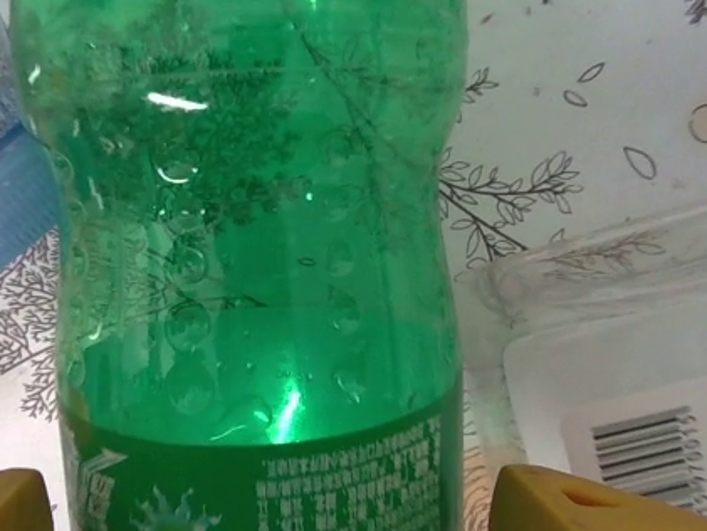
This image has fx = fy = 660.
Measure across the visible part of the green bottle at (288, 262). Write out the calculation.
Physical span ≈ 5.4 cm
Opposite edges: (61, 262), (444, 262)
Apparent span = 444 - 61 = 383 px
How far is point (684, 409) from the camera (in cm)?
9.2
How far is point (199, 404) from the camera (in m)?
0.077
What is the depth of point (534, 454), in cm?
9.8
